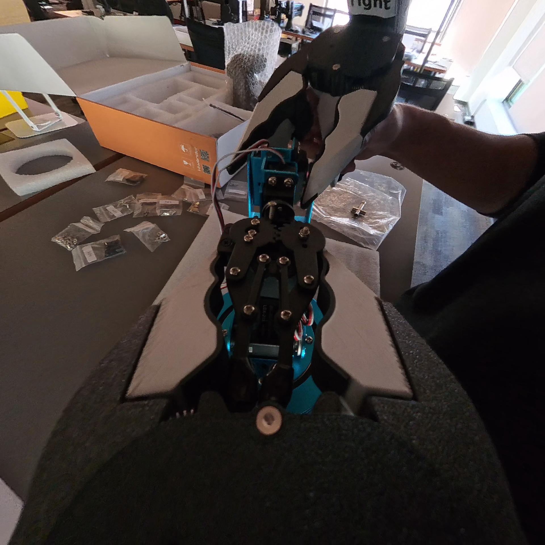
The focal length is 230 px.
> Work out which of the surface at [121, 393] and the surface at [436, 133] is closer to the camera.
surface at [121, 393]
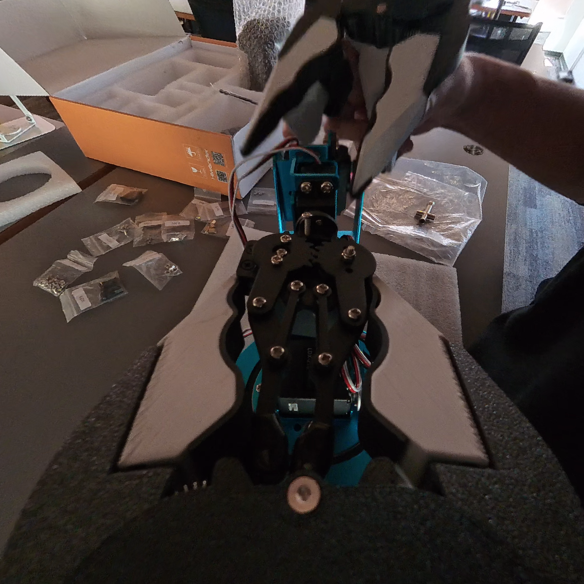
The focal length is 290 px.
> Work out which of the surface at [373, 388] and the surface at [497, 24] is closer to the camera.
surface at [373, 388]
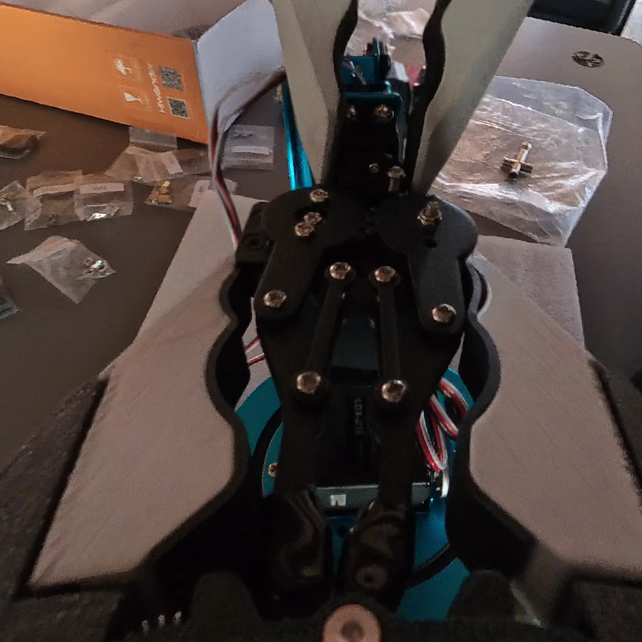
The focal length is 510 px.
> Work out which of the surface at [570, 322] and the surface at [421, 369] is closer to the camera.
surface at [421, 369]
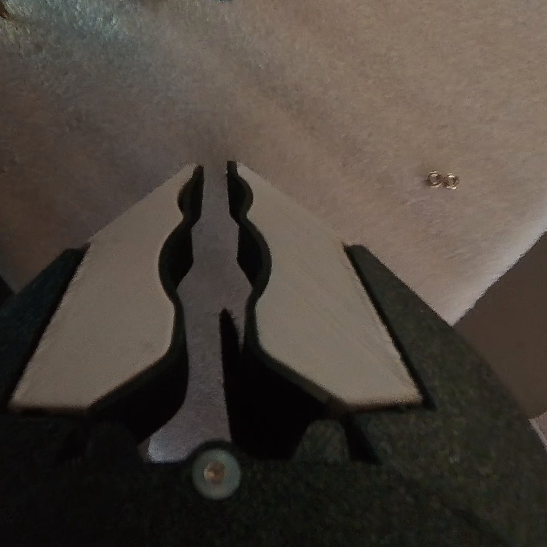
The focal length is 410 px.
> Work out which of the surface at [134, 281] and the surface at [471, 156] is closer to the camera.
surface at [134, 281]
